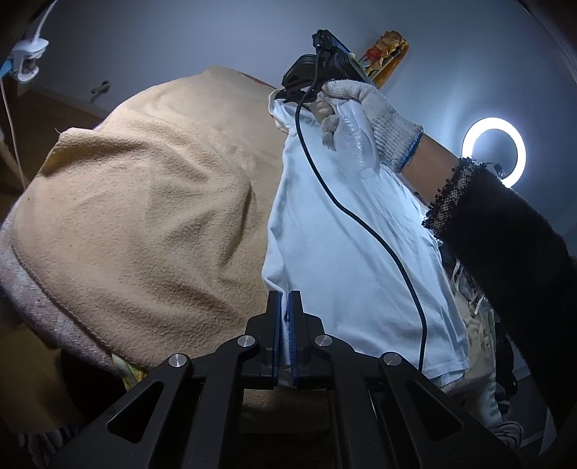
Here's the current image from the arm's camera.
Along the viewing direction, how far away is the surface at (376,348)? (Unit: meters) 0.156
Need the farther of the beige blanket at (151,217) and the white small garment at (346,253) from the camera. white small garment
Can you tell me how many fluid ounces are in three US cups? Three US cups hold 24 US fluid ounces.
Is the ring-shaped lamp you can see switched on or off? Switched on.
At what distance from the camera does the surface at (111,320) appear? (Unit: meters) 0.077
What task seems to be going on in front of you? Someone seems to be ironing or pressing a white cloth laid over a covered surface.
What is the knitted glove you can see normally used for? It is normally worn to protect or warm the hand.
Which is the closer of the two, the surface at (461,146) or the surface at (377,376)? surface at (377,376)
